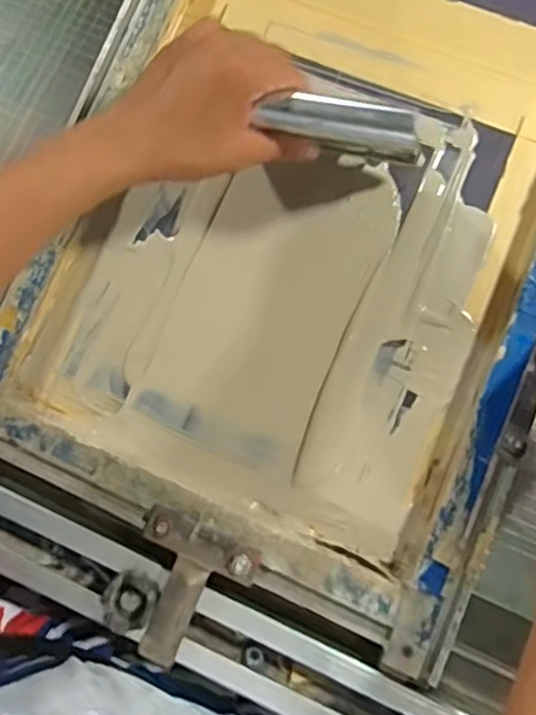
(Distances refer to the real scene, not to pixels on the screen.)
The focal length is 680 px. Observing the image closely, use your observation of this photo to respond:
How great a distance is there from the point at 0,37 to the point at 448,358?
47.4cm

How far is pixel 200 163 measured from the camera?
0.384 metres

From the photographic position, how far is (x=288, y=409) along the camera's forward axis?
0.519 m

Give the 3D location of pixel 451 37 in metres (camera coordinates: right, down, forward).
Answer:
(0.143, -0.251, 0.497)

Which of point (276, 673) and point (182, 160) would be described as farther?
point (276, 673)

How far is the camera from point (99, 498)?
0.511 meters

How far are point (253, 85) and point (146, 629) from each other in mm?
358

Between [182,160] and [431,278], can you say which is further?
[431,278]

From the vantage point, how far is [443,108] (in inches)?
19.74

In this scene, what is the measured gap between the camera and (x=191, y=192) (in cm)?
51.5

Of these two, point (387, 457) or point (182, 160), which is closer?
point (182, 160)

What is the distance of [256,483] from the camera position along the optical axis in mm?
523

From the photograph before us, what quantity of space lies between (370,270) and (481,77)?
173 mm

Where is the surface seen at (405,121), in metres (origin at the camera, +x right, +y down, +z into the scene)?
(0.079, -0.137, 0.374)

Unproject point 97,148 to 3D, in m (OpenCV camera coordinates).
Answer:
(-0.094, -0.116, 0.357)

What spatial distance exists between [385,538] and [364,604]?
4.6 cm

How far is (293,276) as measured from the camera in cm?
51.2

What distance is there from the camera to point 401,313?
0.506 m

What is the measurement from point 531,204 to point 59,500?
1.350 feet

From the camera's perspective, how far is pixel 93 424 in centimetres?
52.7

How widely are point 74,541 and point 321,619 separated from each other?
7.17 inches
